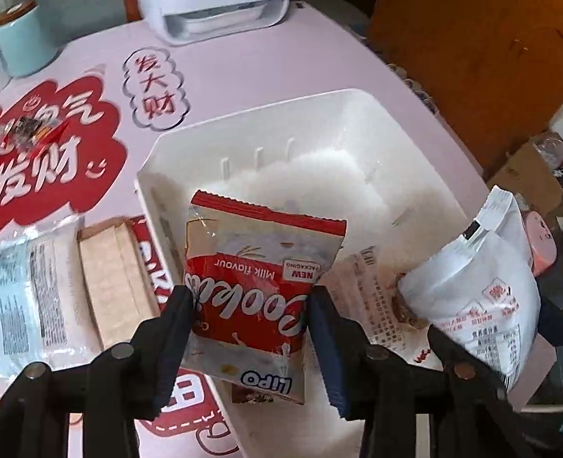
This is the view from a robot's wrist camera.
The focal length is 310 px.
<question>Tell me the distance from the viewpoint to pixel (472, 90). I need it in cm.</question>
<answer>135.9 cm</answer>
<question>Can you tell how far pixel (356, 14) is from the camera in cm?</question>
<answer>221.3 cm</answer>
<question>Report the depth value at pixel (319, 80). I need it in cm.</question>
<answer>43.0 cm</answer>
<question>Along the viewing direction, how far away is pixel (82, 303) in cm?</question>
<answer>22.2 cm</answer>
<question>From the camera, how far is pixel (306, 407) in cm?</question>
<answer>23.1 cm</answer>
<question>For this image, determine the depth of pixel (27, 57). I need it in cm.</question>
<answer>33.3 cm</answer>
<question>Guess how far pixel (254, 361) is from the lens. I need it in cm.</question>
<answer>11.0 cm</answer>
